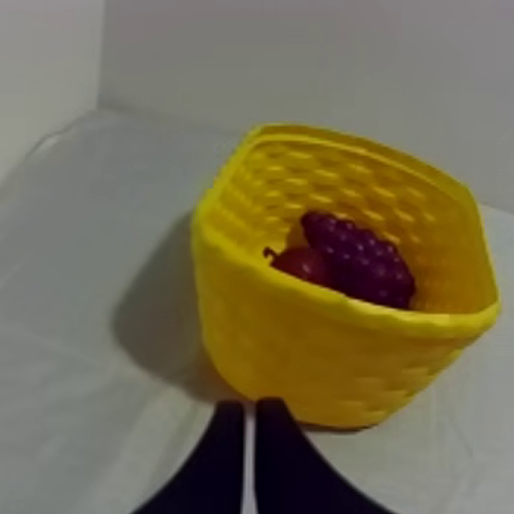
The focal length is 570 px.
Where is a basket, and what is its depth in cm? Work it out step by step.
Position in the image: (327, 351)
Endpoints: (193, 215), (472, 342)
Apparent span = sqrt((472 - 193)^2 + (342 - 215)^2) = 307 px
Physical span: about 17.7 cm
Distance from the camera = focal length * physical span / apparent span = 570 * 17.7 / 307 = 32.9 cm
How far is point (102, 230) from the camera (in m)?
0.51
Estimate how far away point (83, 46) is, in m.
0.66
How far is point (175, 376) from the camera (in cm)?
37.7
